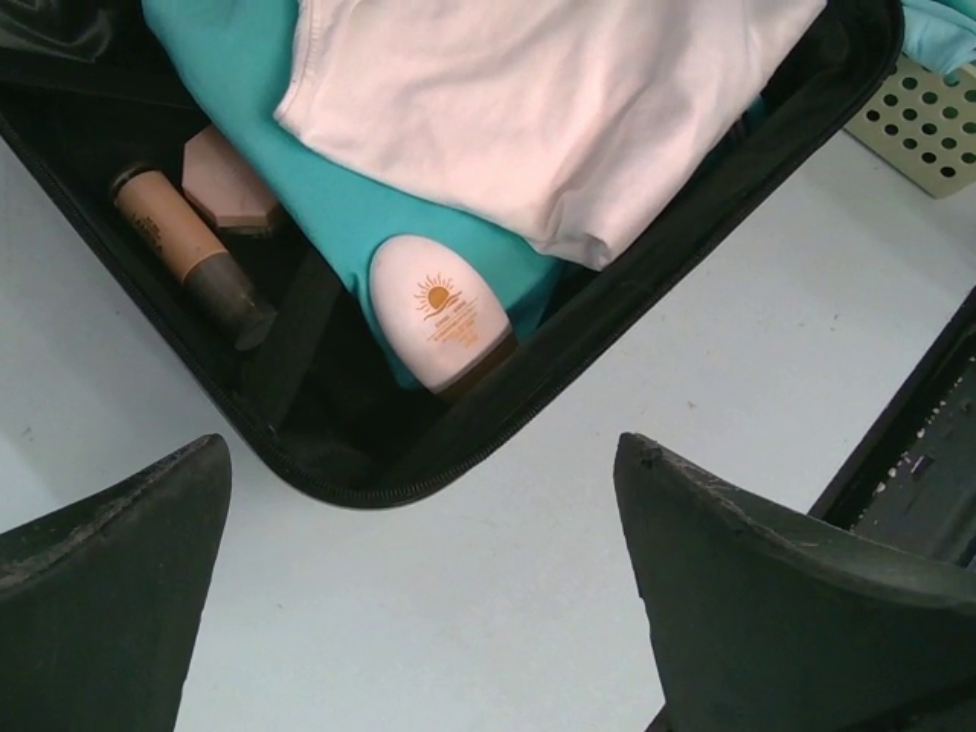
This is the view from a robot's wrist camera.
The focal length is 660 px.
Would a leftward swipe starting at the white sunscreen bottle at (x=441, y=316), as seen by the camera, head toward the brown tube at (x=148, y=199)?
Yes
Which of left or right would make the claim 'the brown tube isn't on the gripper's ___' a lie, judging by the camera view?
Left
